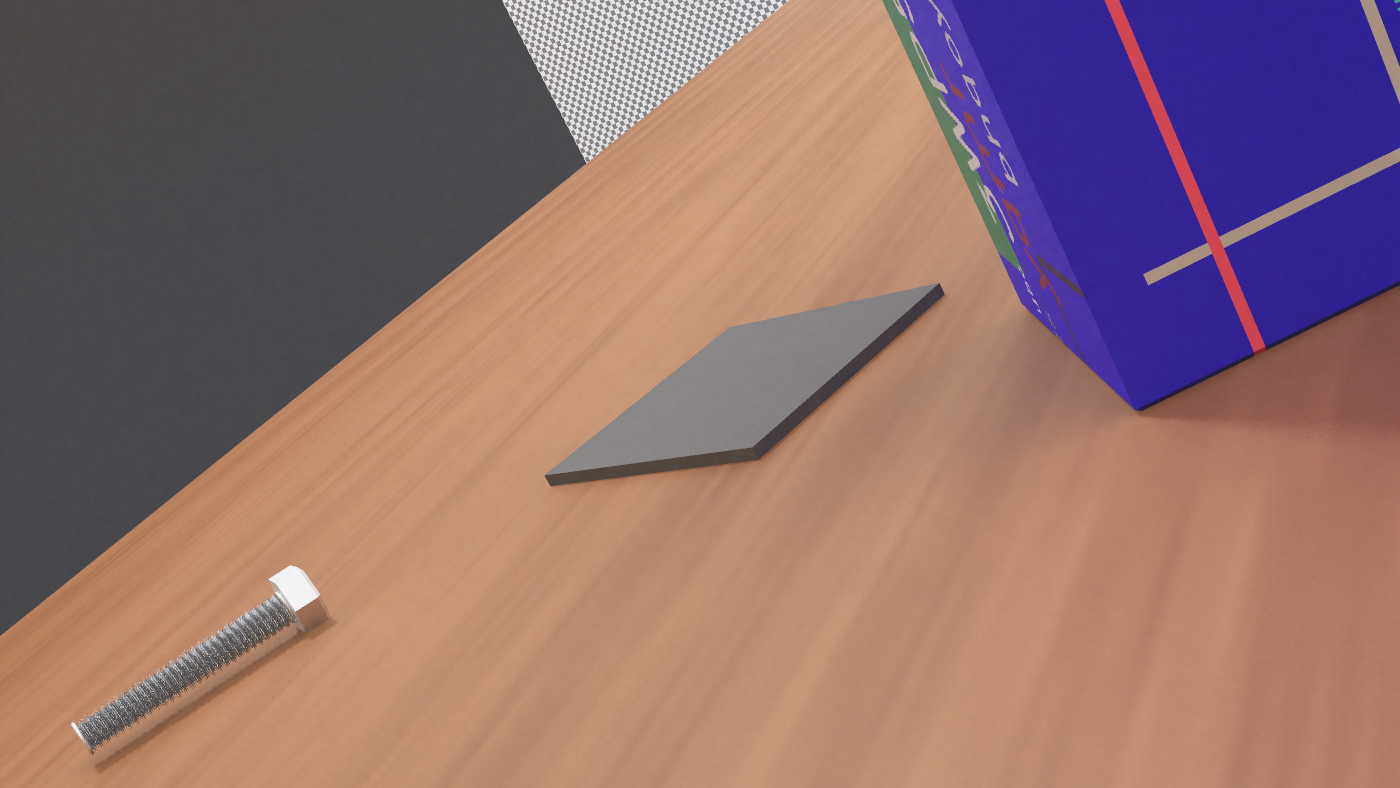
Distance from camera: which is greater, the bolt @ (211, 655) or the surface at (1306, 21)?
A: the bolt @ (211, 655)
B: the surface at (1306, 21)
A: the bolt @ (211, 655)

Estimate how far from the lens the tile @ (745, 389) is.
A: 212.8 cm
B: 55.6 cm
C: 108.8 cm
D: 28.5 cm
D: 28.5 cm

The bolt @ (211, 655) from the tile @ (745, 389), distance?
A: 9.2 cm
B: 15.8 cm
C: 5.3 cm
A: 9.2 cm

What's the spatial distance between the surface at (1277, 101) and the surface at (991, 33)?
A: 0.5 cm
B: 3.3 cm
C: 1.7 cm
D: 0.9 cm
B: 3.3 cm

